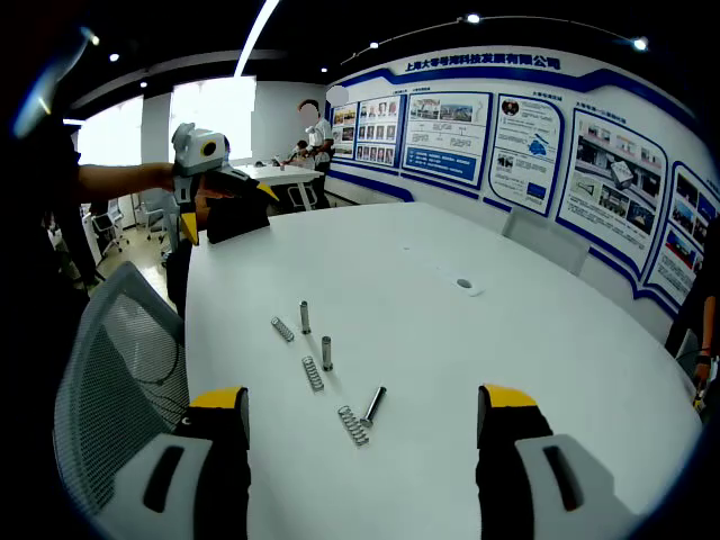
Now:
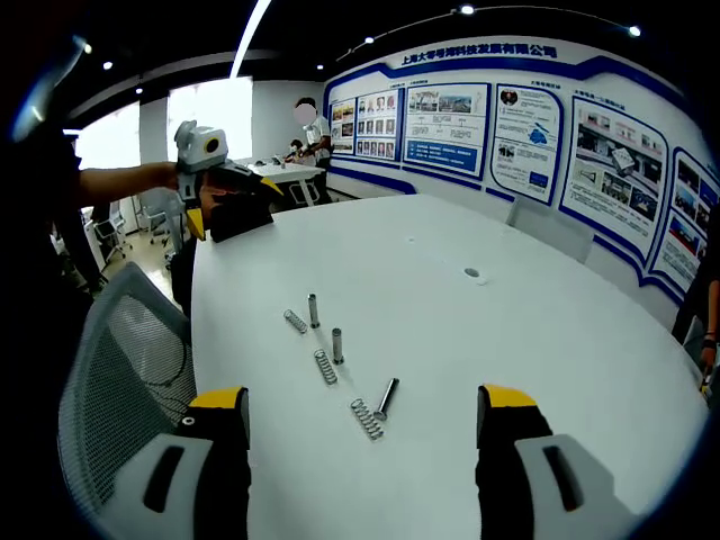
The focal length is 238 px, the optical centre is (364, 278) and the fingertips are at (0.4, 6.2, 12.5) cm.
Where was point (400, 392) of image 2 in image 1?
[386, 400]
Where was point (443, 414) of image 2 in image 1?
[430, 422]
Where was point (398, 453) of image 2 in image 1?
[387, 459]
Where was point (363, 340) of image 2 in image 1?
[354, 345]
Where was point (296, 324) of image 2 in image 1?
[282, 332]
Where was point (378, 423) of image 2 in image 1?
[364, 430]
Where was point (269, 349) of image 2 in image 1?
[260, 353]
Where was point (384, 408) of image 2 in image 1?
[370, 416]
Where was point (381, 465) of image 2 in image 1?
[369, 470]
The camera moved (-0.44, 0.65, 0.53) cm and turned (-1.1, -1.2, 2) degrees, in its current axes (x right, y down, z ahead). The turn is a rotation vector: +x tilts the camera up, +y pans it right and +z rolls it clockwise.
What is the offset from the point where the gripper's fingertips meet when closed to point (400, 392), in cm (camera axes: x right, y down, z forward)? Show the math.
In image 1: (386, 400)
Lens distortion: small
Corrected for the turn = (386, 400) rotated by (1.1, 1.2, -2) degrees = (395, 394)
Disparity in x = 395 − 400 = -5 px, too small to triangulate
Depth by eye ≈ 27.3 cm
Right of the camera ≈ 4.5 cm
Down from the camera ≈ 14.3 cm
Offset = (right, down, depth) − fingertips = (4.5, 14.3, 27.3) − (0.4, 6.2, 12.5) = (4.1, 8.1, 14.8) cm
Would closing now pinch that exact spot? no
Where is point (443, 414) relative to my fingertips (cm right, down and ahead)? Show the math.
In image 1: (430, 422)
Lens distortion: too large to triangulate
Depth by eye ≈ 24.3 cm
Right of the camera ≈ 9.7 cm
Down from the camera ≈ 16.5 cm
Offset = (right, down, depth) − fingertips = (9.7, 16.5, 24.3) − (0.4, 6.2, 12.5) = (9.3, 10.3, 11.8) cm
Would closing now pinch that exact spot? no
